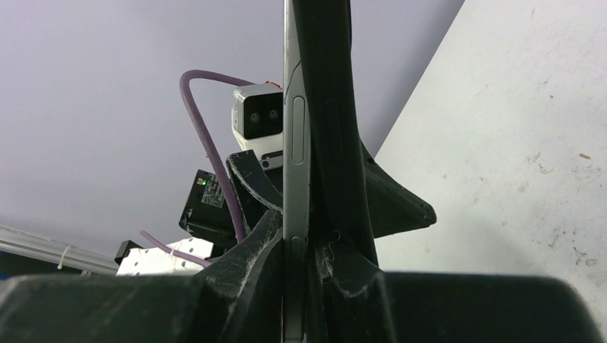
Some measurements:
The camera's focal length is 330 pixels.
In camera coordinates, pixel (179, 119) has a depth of 68.2 cm.
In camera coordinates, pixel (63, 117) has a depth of 64.0 cm.
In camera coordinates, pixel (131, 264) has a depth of 46.9 cm.
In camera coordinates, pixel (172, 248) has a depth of 44.6 cm.
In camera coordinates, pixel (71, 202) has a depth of 71.1 cm.
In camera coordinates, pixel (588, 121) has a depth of 36.0 cm.
